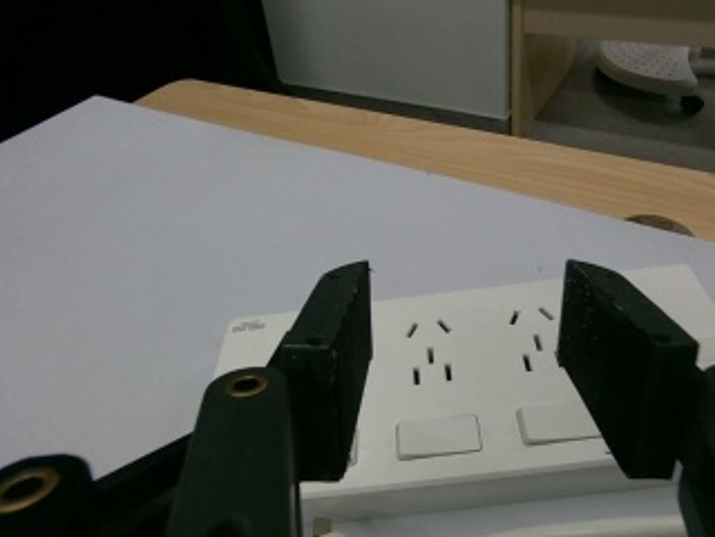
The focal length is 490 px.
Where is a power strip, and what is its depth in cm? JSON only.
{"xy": [477, 437], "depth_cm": 17.0}
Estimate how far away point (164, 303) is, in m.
0.273
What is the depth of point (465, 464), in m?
0.165
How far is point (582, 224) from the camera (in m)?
0.282
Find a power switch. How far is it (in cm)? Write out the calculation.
Location: (439, 437)
Endpoints: (399, 441), (479, 432)
Size in the image = √((479 − 399)² + (441 − 432)²) = 81 px
Real size ≈ 2.8 cm
Distance = focal length × real size ÷ size in the image = 490 × 2.8 ÷ 81 = 16.9 cm
